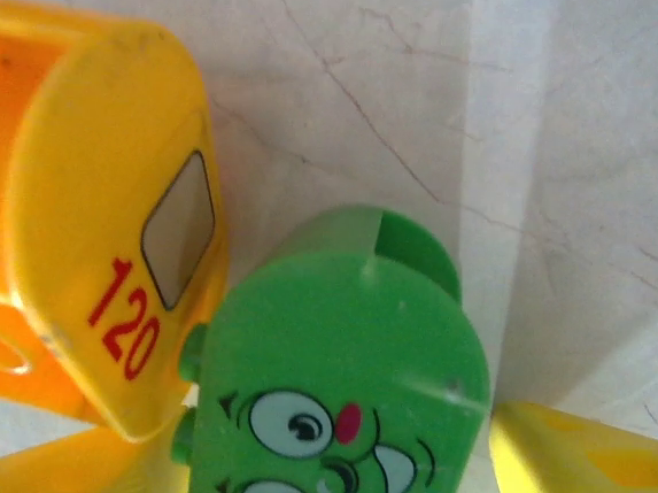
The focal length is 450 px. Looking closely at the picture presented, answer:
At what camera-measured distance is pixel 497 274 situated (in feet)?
0.272

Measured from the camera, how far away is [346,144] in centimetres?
8.1

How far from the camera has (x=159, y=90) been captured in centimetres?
6.0

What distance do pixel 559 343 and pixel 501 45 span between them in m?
0.055

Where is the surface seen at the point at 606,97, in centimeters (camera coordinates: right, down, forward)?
(4.5, -2.4, 7.2)

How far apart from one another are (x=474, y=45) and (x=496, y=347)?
0.179 ft

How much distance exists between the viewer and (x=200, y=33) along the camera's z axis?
0.262 ft

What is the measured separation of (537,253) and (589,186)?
0.014 meters

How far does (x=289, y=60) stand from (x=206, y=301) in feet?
0.149

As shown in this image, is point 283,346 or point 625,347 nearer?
point 283,346

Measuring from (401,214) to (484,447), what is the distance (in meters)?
0.053

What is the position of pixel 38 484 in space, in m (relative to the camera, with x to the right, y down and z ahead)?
(-0.042, 0.035, 0.065)

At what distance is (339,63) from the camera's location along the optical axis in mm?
78

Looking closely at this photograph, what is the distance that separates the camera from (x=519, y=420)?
0.260 feet

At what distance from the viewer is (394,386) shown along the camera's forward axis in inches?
2.43

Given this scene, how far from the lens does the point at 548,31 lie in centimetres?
7.1

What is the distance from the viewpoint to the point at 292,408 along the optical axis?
6.4 centimetres

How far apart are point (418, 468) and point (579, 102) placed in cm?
6.3

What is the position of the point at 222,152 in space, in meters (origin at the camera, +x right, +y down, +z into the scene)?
(-0.020, -0.018, 0.085)
